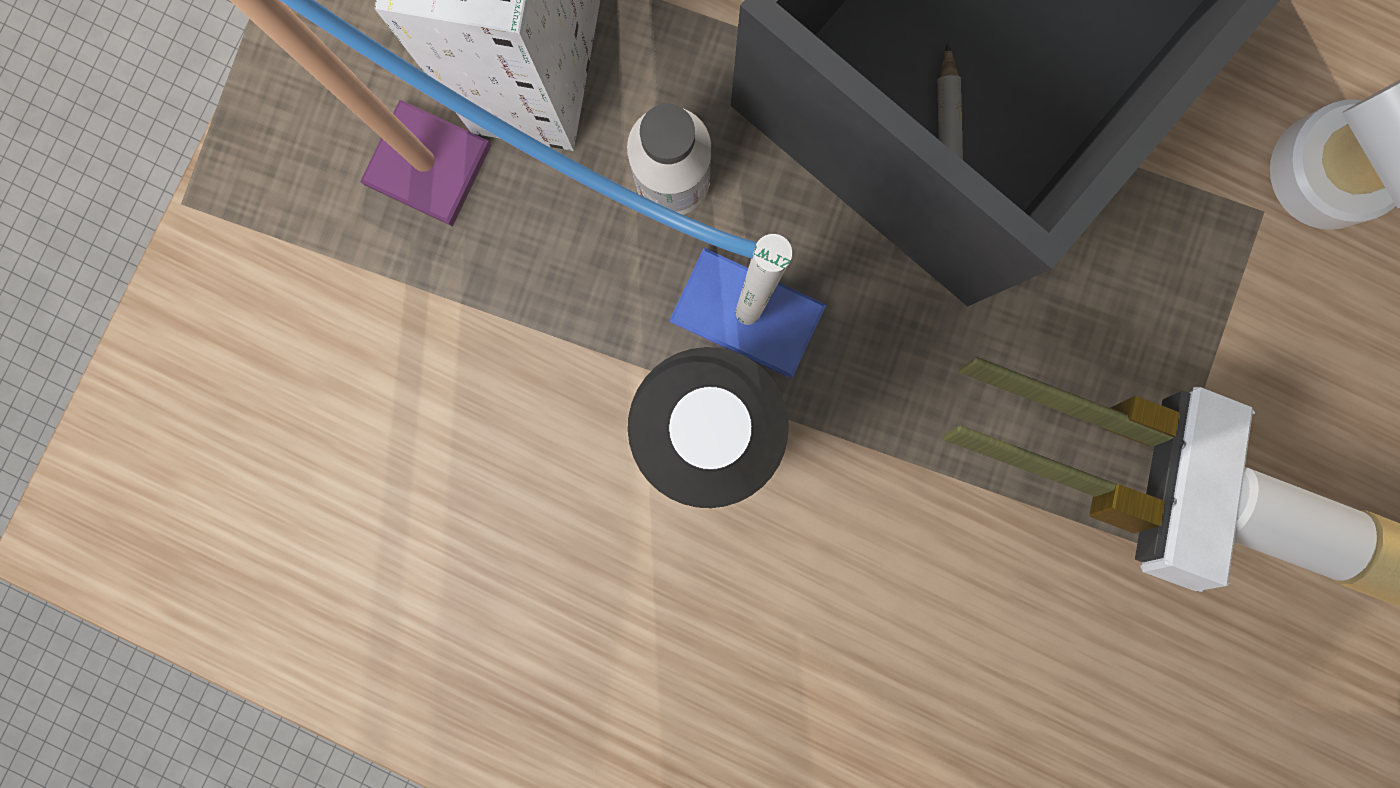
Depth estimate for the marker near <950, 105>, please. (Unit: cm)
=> About 69 cm.
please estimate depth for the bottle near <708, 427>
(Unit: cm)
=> About 40 cm.
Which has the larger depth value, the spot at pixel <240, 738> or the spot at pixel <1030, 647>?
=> The spot at pixel <240, 738>.
